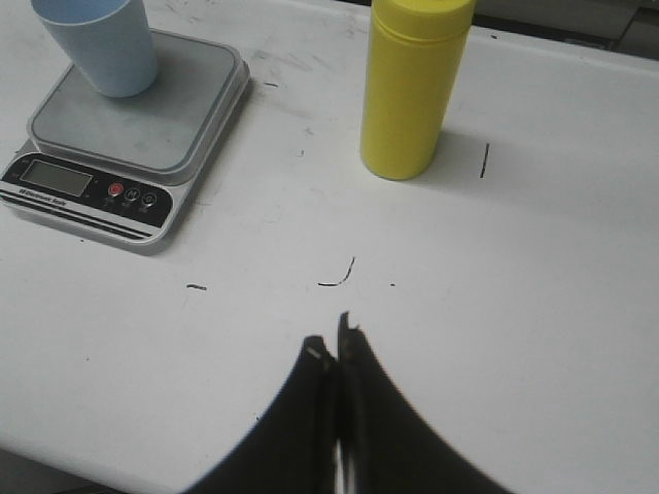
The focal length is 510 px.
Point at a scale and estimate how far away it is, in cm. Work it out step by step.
Position in the image: (106, 170)
Opposite edges: (49, 93), (201, 169)
Size in pixels = √((201 - 49)² + (169 - 93)²) = 170 px
Real size ≈ 14.7 cm
Distance from the camera = focal length · real size / size in pixels = 510 · 14.7 / 170 = 44.1 cm
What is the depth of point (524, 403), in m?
0.340
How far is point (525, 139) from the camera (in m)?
0.451
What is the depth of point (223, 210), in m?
0.413
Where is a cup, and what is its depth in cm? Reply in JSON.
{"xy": [104, 35], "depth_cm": 35.5}
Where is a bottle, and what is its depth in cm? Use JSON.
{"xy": [417, 40], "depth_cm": 29.6}
